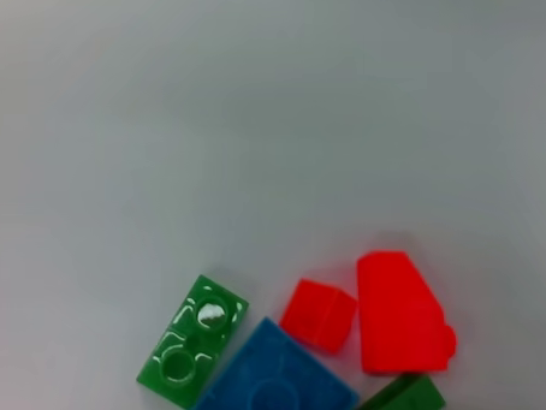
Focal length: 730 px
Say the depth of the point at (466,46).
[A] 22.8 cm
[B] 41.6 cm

A

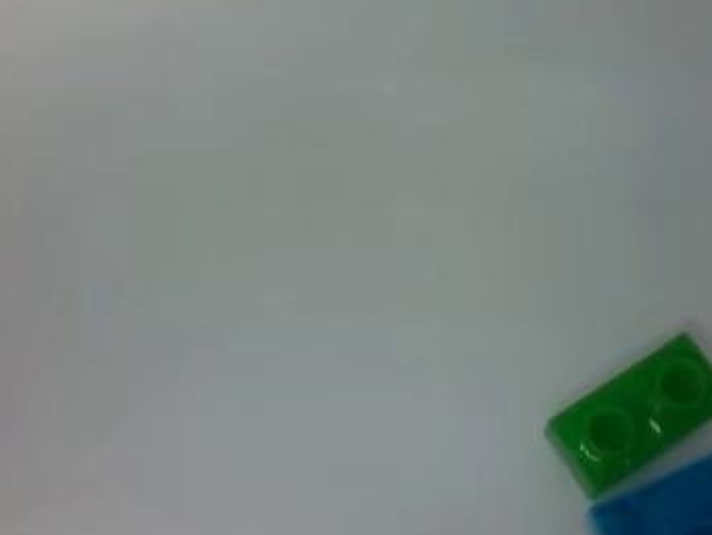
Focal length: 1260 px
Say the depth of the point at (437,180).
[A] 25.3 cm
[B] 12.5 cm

A

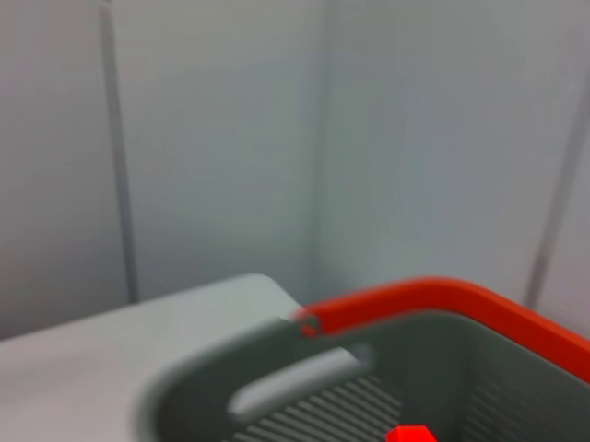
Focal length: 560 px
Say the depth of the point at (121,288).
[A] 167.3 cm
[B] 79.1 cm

B

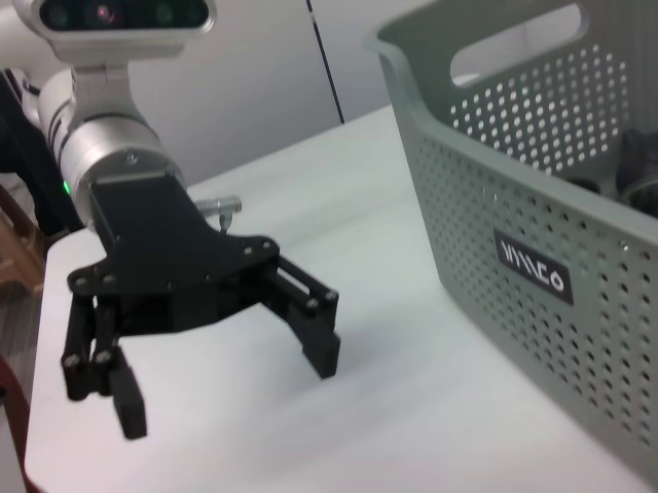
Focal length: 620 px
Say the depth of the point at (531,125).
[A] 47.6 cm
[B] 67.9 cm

A

